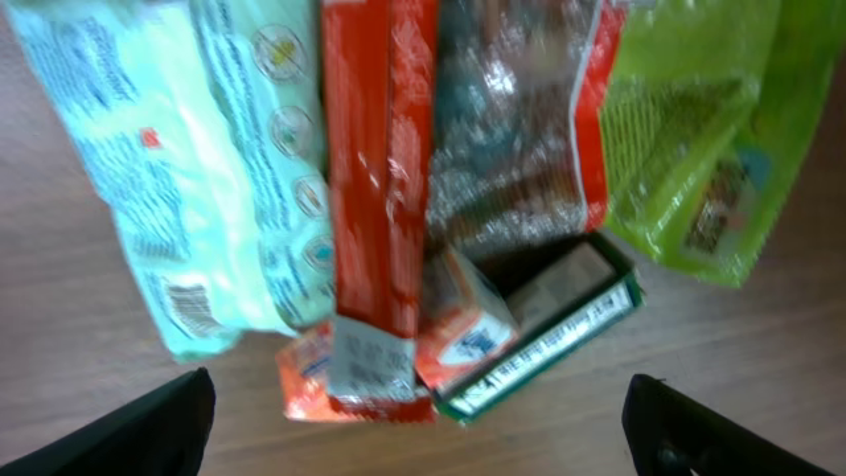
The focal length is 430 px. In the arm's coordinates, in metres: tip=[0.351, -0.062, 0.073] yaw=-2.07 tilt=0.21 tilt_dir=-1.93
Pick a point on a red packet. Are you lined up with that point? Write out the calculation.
Red packet: pixel (380, 32)
Going straight down, the gripper lands at: (395, 315)
Error right in the image ≈ -0.001 m
Error up in the image ≈ 0.075 m
Image right, in the arm's axes = (cos(yaw), sin(yaw)) = (cos(-2.07), sin(-2.07)) = (-0.479, -0.878)
Image up, in the arm's axes = (-sin(yaw), cos(yaw)) = (0.878, -0.479)
Move = error right × image right + error up × image up = -0.001 × (-0.479, -0.878) + 0.075 × (0.878, -0.479) = (0.066, -0.035) m
New position = tip + move = (0.351, -0.062) + (0.066, -0.035) = (0.417, -0.097) m
Length of the move = √(0.066² + (-0.035)²) = 0.075 m
Lined up (within 0.02 m)? 0.075 ≥ 0.02, so no
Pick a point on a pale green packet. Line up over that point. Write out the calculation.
Pale green packet: pixel (715, 101)
Going straight down, the gripper lands at: (395, 315)
Error right in the image ≈ 0.103 m
Error up in the image ≈ 0.057 m
Image right, in the arm's axes = (cos(yaw), sin(yaw)) = (cos(-2.07), sin(-2.07)) = (-0.479, -0.878)
Image up, in the arm's axes = (-sin(yaw), cos(yaw)) = (0.878, -0.479)
Move = error right × image right + error up × image up = 0.103 × (-0.479, -0.878) + 0.057 × (0.878, -0.479) = (0.001, -0.118) m
New position = tip + move = (0.351, -0.062) + (0.001, -0.118) = (0.352, -0.180) m
Length of the move = √(0.001² + (-0.118)²) = 0.118 m
Lined up before the move (within 0.02 m)? 0.118 ≥ 0.02, so no
